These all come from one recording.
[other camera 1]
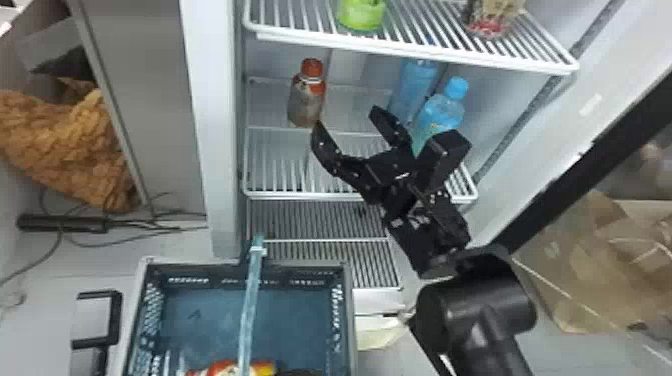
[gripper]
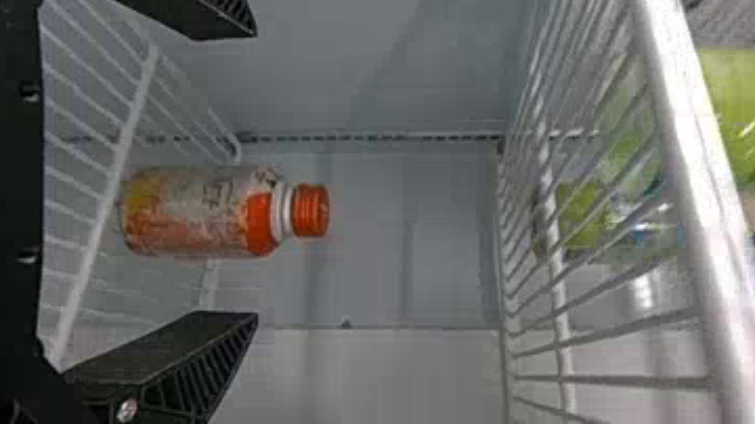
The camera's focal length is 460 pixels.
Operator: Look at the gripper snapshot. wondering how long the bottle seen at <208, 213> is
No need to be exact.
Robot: About 13 centimetres
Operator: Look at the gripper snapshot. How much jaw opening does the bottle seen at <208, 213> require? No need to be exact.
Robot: About 6 centimetres
